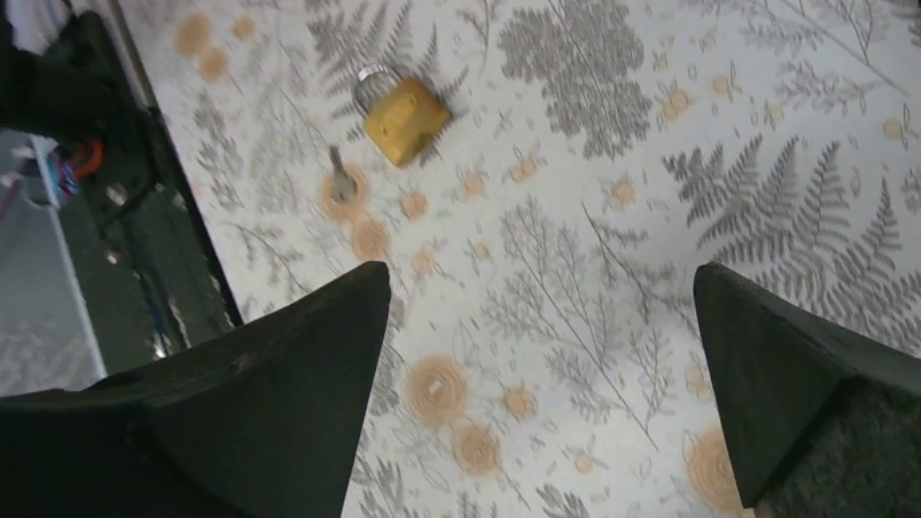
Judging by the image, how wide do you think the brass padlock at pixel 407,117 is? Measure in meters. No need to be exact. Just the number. 0.05
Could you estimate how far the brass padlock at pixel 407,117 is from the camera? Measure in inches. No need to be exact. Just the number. 14
